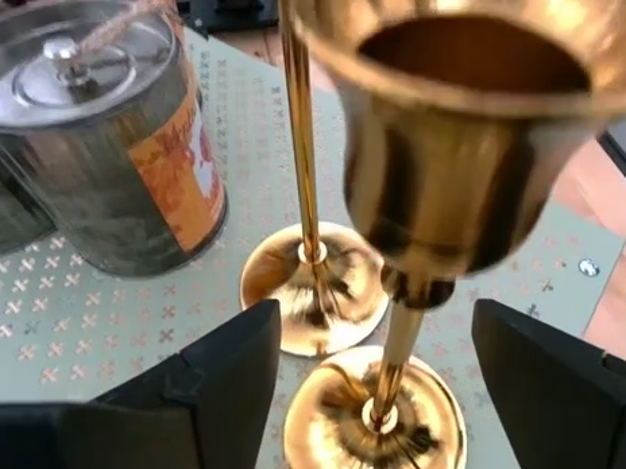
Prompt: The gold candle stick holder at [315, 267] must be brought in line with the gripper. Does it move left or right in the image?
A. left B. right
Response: B. right

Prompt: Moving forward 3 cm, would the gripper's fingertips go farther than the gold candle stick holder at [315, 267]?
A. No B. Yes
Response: A. No

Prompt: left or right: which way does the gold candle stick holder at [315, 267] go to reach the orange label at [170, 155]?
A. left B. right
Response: A. left

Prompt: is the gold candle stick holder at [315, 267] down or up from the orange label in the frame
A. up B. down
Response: B. down

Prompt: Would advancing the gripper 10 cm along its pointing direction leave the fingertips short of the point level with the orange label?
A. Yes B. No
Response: B. No

